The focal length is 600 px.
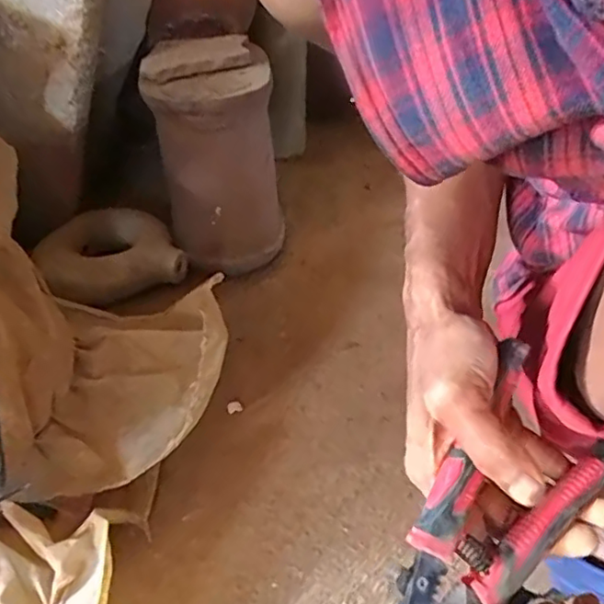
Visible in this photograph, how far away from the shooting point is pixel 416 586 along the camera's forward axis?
303mm

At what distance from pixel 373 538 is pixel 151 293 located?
428mm

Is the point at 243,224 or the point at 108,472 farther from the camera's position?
the point at 243,224

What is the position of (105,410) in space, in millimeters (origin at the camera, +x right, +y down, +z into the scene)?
(-176, 97, 539)

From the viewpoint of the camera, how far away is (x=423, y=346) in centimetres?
33.2

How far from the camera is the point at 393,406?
607 mm

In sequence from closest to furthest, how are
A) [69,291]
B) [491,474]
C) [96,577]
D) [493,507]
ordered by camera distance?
[491,474], [493,507], [96,577], [69,291]

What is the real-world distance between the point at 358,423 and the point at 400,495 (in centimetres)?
8.7

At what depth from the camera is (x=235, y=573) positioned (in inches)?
19.38

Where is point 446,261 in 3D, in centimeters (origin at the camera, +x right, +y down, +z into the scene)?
(8.6, -2.4, 36.0)

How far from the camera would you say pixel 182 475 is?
567mm

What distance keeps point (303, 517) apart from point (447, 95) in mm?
412

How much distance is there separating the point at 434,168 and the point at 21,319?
0.36m

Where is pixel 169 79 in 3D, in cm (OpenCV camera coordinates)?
(-15.6, -26.3, 70.8)

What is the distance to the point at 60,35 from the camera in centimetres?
68.6

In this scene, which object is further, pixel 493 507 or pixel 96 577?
pixel 96 577

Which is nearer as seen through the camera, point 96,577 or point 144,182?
point 96,577

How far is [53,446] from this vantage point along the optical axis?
1.677 feet

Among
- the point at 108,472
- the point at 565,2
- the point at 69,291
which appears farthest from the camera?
the point at 69,291

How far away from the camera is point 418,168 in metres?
0.24

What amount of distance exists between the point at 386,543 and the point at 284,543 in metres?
0.09

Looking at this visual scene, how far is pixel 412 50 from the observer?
0.21 m

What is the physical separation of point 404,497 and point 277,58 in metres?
0.73
